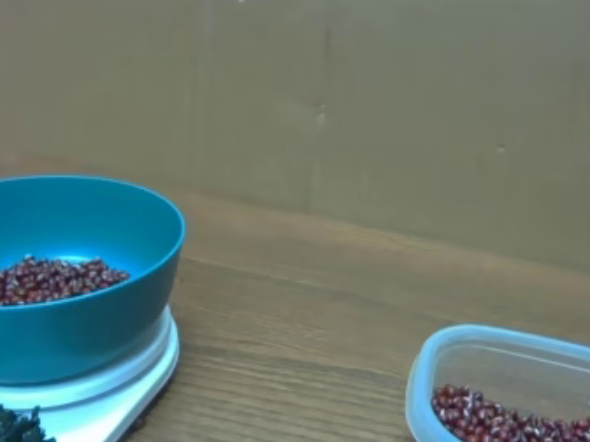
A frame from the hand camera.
Question: What's the z-distance of the spot at pixel x=6, y=360 from the camera?
Answer: 0.282 metres

Question: What's the z-distance of the spot at pixel x=208, y=392 from the camera?
Answer: 0.371 metres

Question: What's the z-distance of the spot at pixel x=515, y=25 from the camera?
Answer: 0.530 metres

Question: What's the z-distance of the spot at pixel x=111, y=23 from the camera?
Answer: 0.653 metres

